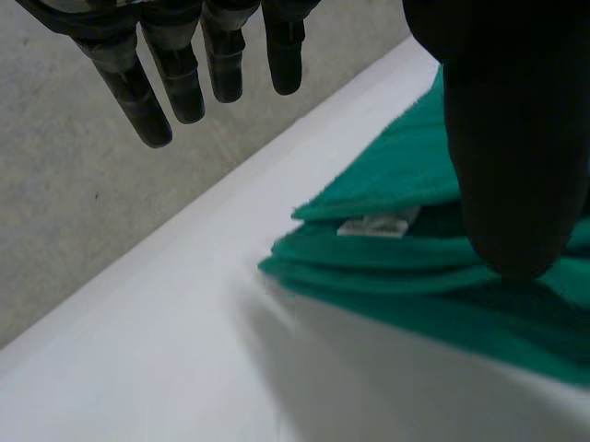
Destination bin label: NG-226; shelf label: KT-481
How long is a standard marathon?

About 42.2 kilometres

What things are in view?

There is a folded green cloth with a pale tag, a white surface, a speckled grey surface, and black robot fingers.

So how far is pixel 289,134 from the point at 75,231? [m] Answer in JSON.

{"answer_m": 0.381}

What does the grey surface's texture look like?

Speckled, like concrete

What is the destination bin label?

The destination bin label is NG-226.

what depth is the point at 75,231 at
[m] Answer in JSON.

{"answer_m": 0.565}

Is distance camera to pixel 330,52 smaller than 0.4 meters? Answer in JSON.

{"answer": false}

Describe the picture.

A black robotic hand reaches over a folded green cloth lying on a white surface, with a speckled grey surface beyond it.

